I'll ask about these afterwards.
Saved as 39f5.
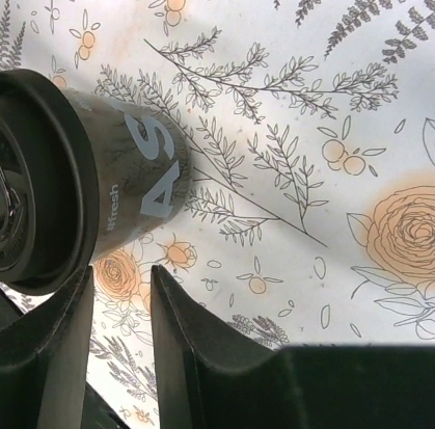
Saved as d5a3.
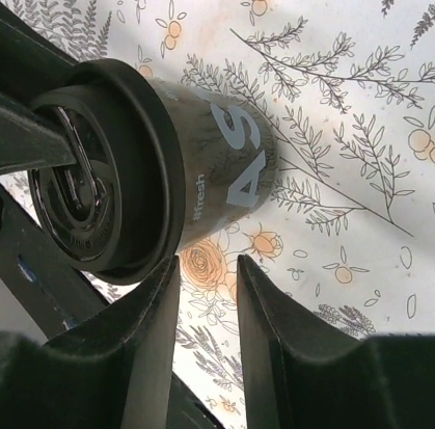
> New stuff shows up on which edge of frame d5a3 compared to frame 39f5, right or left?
left
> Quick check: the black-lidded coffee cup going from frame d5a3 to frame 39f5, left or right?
left
